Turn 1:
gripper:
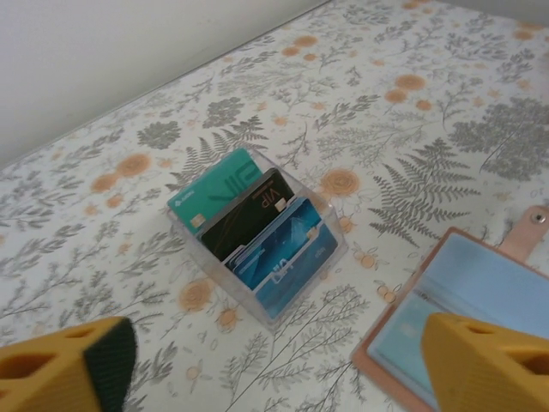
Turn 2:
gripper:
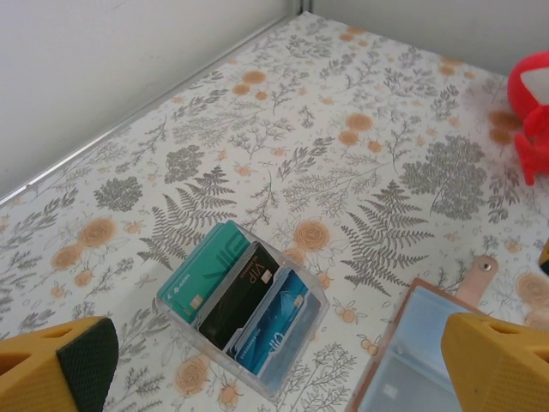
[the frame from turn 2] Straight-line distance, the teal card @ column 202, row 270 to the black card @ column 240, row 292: 3.9 centimetres.
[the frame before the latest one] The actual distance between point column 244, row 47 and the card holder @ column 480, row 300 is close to 51.8 centimetres.
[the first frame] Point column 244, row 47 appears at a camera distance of 58.2 centimetres.
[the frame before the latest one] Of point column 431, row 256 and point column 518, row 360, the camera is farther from point column 431, row 256.
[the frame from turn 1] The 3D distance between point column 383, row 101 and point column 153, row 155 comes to 30.8 centimetres.
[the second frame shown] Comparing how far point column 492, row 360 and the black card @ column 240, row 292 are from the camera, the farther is the black card @ column 240, row 292.
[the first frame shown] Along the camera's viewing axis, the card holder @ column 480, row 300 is 26.3 centimetres out.
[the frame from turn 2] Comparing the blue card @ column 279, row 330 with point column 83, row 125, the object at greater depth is point column 83, row 125.
